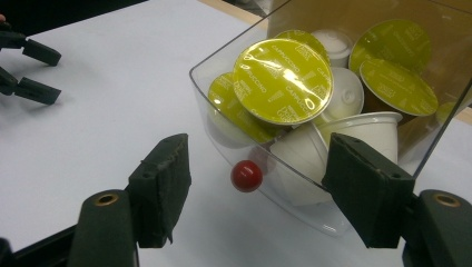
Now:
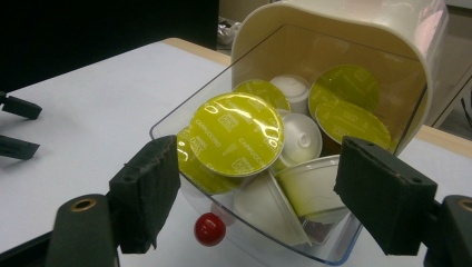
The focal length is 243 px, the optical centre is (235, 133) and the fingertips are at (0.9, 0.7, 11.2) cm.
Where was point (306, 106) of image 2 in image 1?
[346, 64]
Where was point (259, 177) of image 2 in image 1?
[300, 129]
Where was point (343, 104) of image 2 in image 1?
[388, 63]
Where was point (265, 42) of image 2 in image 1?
out of view
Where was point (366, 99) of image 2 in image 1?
[414, 60]
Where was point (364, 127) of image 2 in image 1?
[411, 88]
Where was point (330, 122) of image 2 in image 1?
[375, 80]
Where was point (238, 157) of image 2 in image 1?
[284, 105]
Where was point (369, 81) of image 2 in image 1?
[421, 40]
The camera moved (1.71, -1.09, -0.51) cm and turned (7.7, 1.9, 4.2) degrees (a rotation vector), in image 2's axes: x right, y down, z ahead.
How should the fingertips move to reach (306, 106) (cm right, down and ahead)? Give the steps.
Same point in image 1: (346, 64)
Lens distortion: small
Corrected for the turn = (346, 64) rotated by (-7.7, -1.9, -4.2) degrees = (329, 92)
Parallax in x = 329 − 306 = 23 px
Pixels from centre = 329 − 235 = 94 px
Depth = (focal length × move right − pixels from centre × move ahead) ÷ parallax = (243 × 1.71 − 94 × (-0.51)) ÷ 23 = (415.53 − (-47.94)) ÷ 23 = 463.47 ÷ 23 = 20.2 cm
Right of the camera = (x − centre x) × depth ÷ focal length = (306 − 235) × 20.2 ÷ 243 = 5.9 cm
Down from the camera = (y − centre y) × depth ÷ focal length = (106 − 133) × 20.2 ÷ 243 = -2.2 cm
Offset = (right, down, depth) − fingertips = (5.9, -2.2, 20.2) − (0.9, 0.7, 11.2) = (5.0, -2.9, 9.0) cm
Would the fingertips close on that exact spot? no
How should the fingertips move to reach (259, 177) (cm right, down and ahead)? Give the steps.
Same point in image 1: (300, 129)
Lens distortion: small
Corrected for the turn = (300, 129) rotated by (-7.7, -1.9, -4.2) degrees = (292, 157)
Parallax in x = 292 − 259 = 33 px
Pixels from centre = 292 − 235 = 57 px
Depth = (focal length × move right − pixels from centre × move ahead) ÷ parallax = (243 × 1.71 − 57 × (-0.51)) ÷ 33 = (415.53 − (-29.07)) ÷ 33 = 444.6 ÷ 33 = 13.5 cm
Right of the camera = (x − centre x) × depth ÷ focal length = (259 − 235) × 13.5 ÷ 243 = 1.3 cm
Down from the camera = (y − centre y) × depth ÷ focal length = (177 − 133) × 13.5 ÷ 243 = 2.4 cm
Offset = (right, down, depth) − fingertips = (1.3, 2.4, 13.5) − (0.9, 0.7, 11.2) = (0.4, 1.7, 2.3) cm
Would the fingertips close on that exact spot? no
